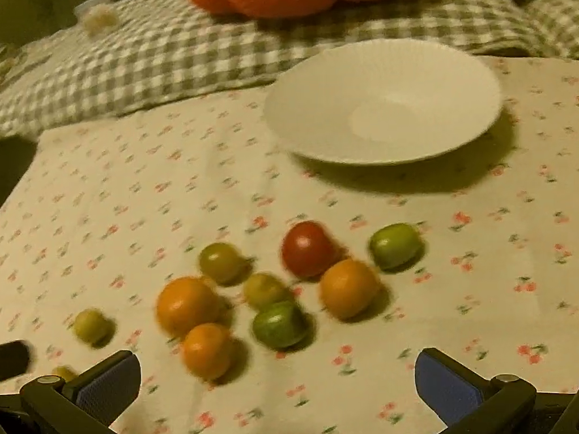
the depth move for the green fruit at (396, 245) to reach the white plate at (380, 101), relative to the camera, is farther
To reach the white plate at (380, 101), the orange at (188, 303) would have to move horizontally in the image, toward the right.
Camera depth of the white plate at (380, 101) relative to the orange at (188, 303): farther.
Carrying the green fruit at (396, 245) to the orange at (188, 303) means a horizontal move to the left in the frame.
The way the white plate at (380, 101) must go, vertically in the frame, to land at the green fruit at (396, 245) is down.
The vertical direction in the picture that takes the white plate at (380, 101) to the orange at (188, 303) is down.
